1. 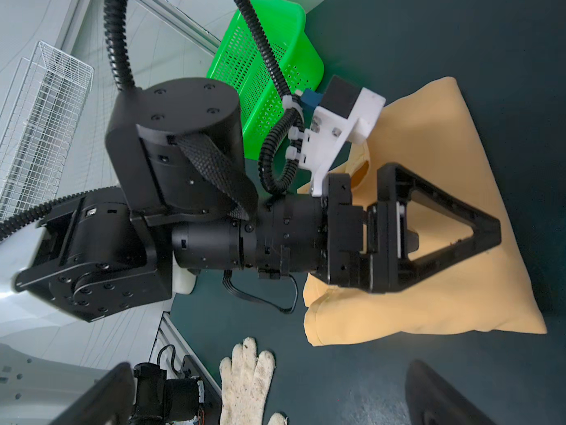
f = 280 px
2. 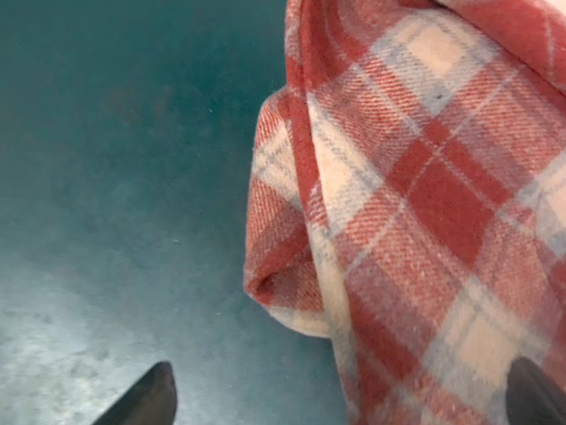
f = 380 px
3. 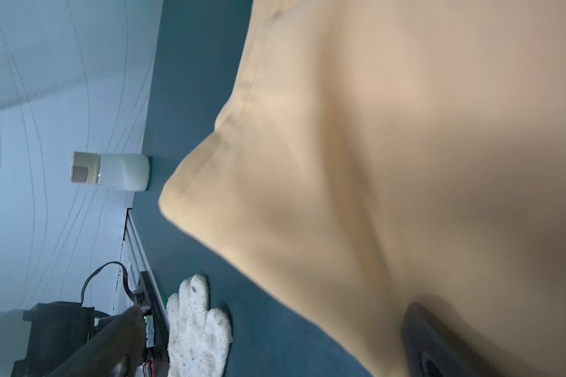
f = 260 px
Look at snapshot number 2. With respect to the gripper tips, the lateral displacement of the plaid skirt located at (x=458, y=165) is 5 centimeters to the right.
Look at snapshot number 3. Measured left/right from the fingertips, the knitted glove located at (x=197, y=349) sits 7 centimeters to the left.
